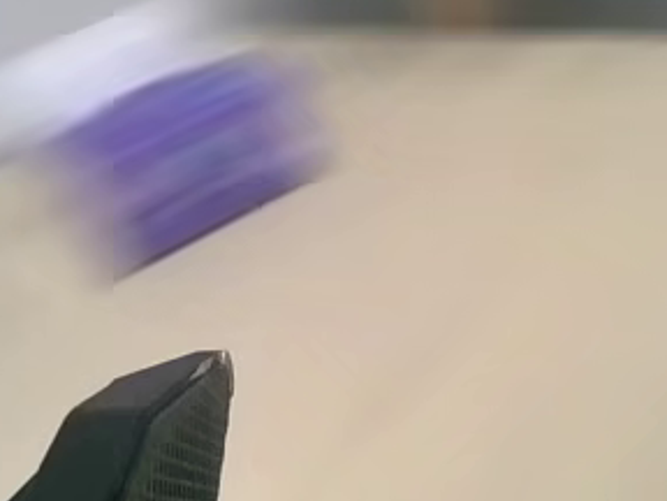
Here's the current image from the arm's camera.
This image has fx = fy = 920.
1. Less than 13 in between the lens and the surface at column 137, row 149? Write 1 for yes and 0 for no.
0
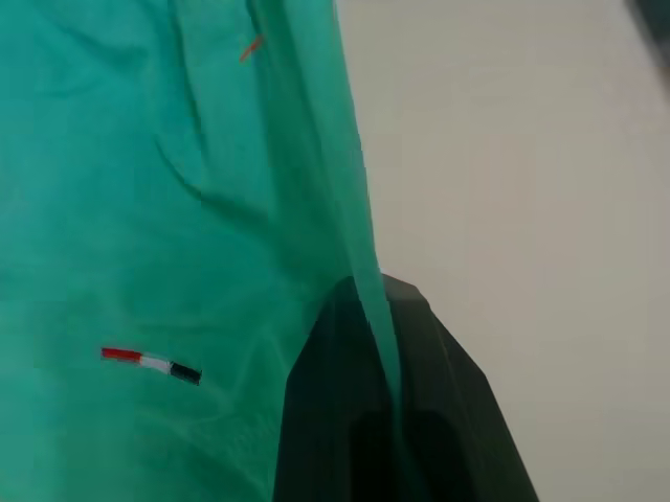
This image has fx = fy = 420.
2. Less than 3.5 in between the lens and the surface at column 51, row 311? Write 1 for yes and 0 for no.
0
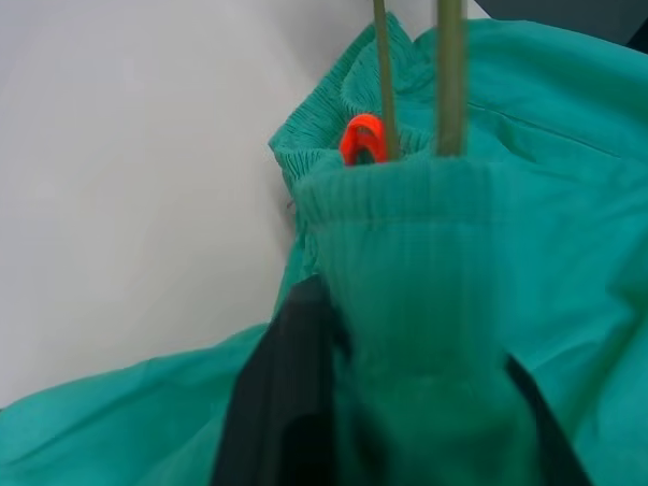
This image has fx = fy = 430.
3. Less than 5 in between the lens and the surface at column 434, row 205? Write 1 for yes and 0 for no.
1
